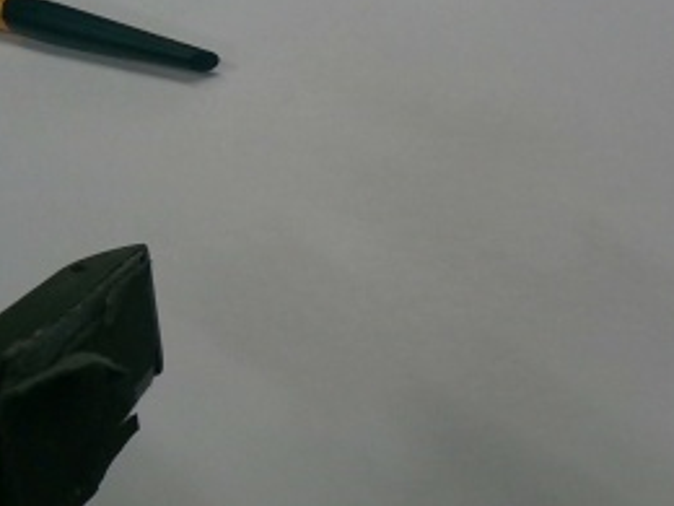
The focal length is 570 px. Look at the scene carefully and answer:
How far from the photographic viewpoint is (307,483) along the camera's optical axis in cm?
15.6

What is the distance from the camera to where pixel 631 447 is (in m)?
0.15

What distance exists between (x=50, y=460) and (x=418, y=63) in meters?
0.20

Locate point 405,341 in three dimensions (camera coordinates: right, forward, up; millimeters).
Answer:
(21, 170, -26)

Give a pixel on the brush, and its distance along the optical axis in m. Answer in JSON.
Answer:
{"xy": [27, 14], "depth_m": 0.242}

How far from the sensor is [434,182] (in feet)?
0.64

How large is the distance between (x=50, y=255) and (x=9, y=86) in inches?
3.60

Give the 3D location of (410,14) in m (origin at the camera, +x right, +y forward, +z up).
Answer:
(0.032, 0.235, 0.102)

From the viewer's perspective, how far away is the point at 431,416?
0.16 m

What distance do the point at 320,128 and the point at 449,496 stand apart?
133mm

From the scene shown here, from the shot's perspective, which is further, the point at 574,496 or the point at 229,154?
the point at 229,154

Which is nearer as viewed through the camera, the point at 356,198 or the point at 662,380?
the point at 662,380

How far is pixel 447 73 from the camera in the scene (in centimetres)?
21.7

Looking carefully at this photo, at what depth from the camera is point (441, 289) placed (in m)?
0.18

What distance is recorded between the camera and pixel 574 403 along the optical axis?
155 millimetres

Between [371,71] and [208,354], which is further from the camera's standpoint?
[371,71]

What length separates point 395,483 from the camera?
0.501 ft
